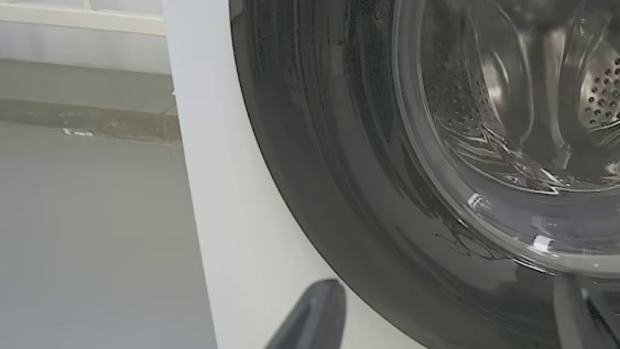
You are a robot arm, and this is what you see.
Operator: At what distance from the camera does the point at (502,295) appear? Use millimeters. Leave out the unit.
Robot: 400
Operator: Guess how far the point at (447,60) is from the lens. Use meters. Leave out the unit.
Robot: 0.381
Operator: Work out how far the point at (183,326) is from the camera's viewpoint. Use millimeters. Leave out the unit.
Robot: 793
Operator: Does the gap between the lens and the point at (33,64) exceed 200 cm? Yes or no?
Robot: no
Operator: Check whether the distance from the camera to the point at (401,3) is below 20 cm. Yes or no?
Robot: no
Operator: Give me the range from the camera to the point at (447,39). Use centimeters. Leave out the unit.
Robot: 37.3
